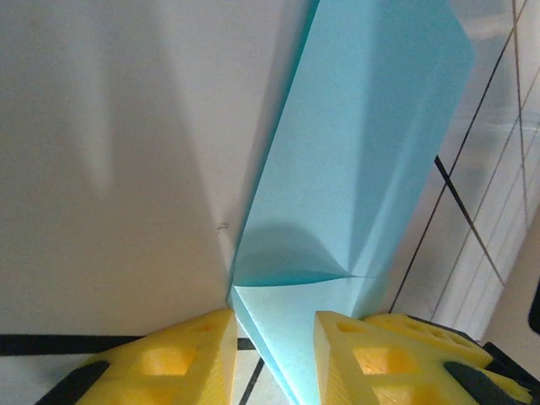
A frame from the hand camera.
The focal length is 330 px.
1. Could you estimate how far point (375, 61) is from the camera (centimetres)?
10.5 centimetres
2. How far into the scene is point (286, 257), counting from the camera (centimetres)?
10.3 centimetres
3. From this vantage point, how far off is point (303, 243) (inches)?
4.2 inches
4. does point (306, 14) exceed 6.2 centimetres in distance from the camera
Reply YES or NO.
YES
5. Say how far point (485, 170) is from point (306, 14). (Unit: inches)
8.8 inches
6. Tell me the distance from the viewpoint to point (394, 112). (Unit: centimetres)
12.3 centimetres
